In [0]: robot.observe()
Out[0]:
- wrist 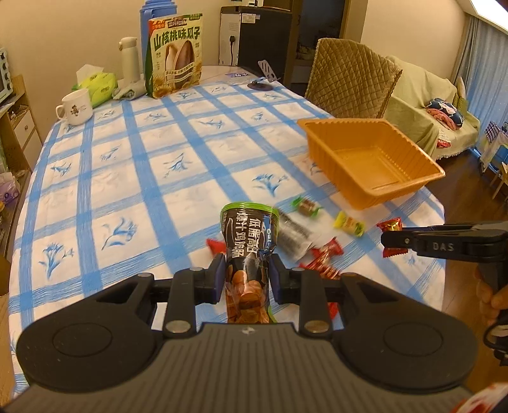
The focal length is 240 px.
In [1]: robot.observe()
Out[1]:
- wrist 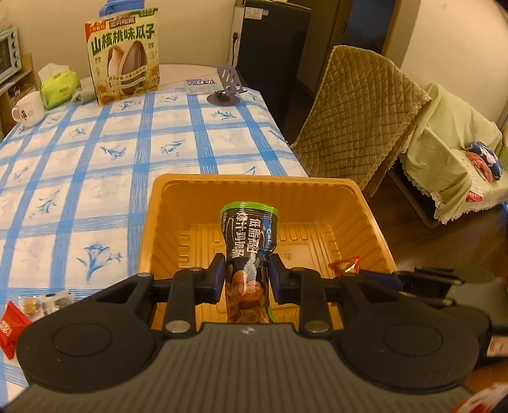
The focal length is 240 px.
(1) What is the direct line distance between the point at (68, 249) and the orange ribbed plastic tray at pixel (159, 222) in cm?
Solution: The segment joining the point at (68, 249) and the orange ribbed plastic tray at pixel (159, 222) has a length of 15.9 centimeters.
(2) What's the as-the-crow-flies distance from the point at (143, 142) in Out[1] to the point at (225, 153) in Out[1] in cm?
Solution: The estimated distance from the point at (225, 153) in Out[1] to the point at (143, 142) in Out[1] is 17.0 centimeters.
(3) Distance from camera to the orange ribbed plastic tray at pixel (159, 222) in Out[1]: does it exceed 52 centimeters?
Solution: No
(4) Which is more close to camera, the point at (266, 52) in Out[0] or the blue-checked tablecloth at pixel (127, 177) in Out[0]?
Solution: The point at (266, 52) in Out[0] and the blue-checked tablecloth at pixel (127, 177) in Out[0] differ in depth, and the closer of them is the blue-checked tablecloth at pixel (127, 177) in Out[0].
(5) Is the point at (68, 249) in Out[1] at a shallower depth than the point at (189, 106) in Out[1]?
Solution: Yes
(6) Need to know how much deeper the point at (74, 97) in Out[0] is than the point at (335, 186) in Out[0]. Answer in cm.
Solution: The difference in camera distance, the point at (74, 97) in Out[0] minus the point at (335, 186) in Out[0], is 6.4 centimeters.
